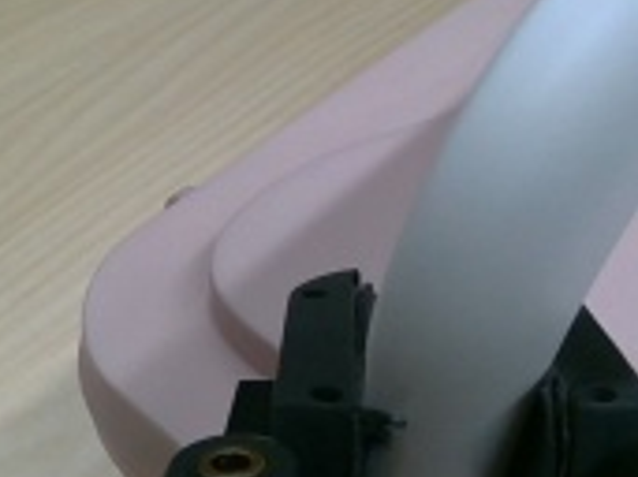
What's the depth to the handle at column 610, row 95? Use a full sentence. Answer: Relative to the camera, the handle at column 610, row 95 sits at a depth of 0.069 meters.
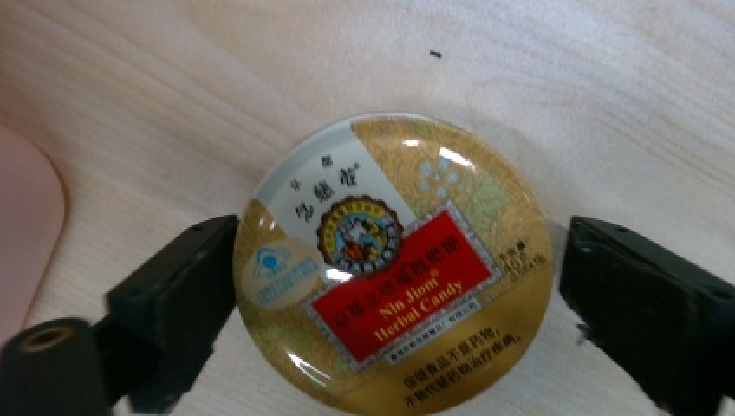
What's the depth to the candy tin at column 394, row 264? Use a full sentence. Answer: Relative to the camera, the candy tin at column 394, row 264 sits at a depth of 0.082 meters.
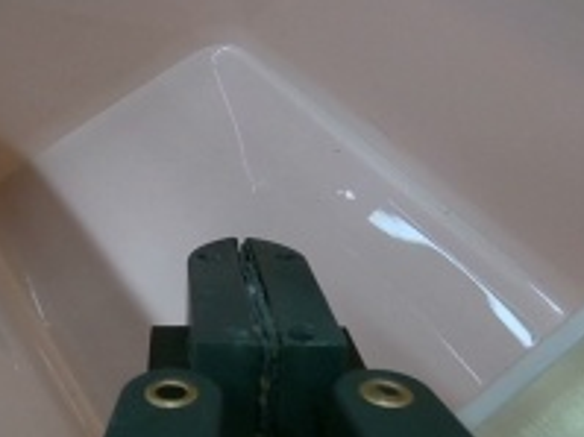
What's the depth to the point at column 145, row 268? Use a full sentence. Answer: Relative to the camera, the point at column 145, row 268 sits at a depth of 0.240 meters.
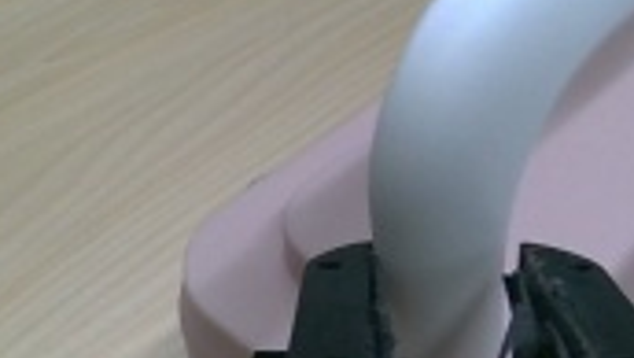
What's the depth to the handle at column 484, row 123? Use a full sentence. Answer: Relative to the camera, the handle at column 484, row 123 sits at a depth of 0.086 meters.
